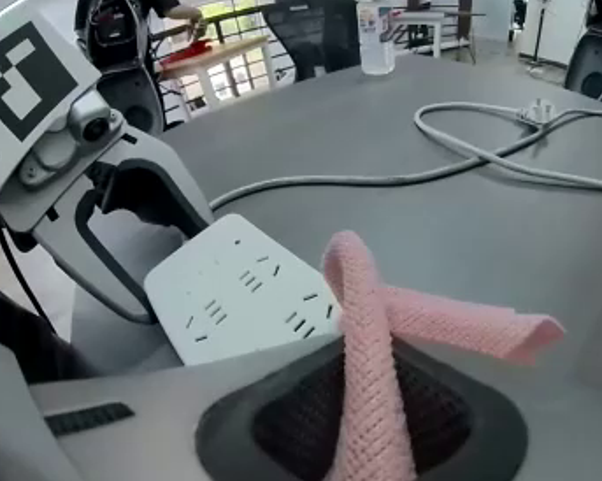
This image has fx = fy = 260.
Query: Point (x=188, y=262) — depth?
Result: 0.182 metres
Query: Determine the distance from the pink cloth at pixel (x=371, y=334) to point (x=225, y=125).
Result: 0.443 metres
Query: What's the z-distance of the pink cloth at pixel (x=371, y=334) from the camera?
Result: 0.086 metres
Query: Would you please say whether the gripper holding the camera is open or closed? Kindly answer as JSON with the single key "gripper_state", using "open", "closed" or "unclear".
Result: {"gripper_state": "unclear"}
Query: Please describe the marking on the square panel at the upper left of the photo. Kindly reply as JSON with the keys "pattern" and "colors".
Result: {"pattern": "blocky square marker", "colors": ["black", "white"]}
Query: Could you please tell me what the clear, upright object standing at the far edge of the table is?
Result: A plastic bottle
